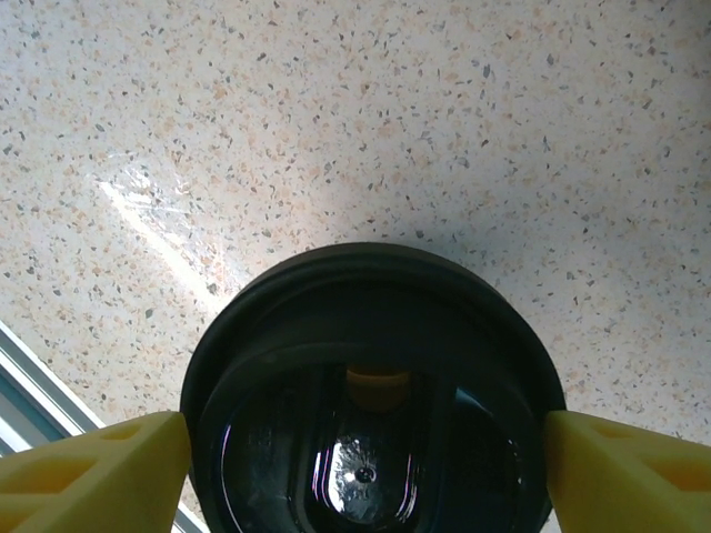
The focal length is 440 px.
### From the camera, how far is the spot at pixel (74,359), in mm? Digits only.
221

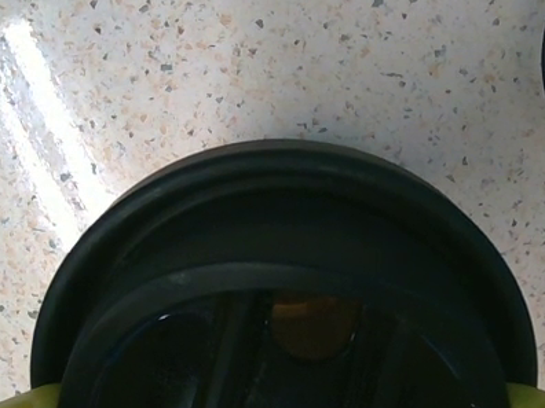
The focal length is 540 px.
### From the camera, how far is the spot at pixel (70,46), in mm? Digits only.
184

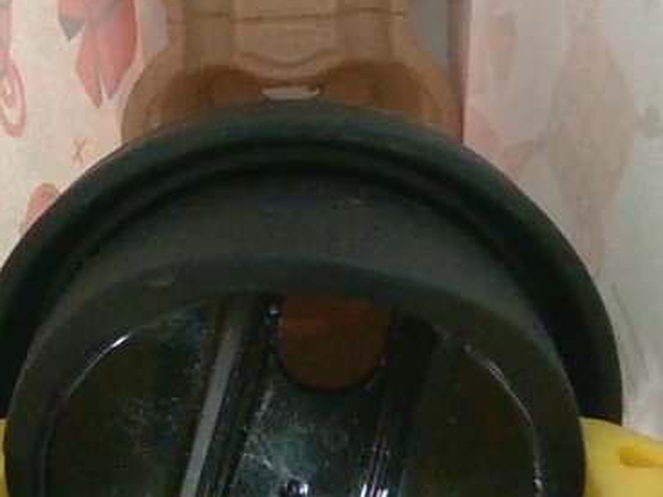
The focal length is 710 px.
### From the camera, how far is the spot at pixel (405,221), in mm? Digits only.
84

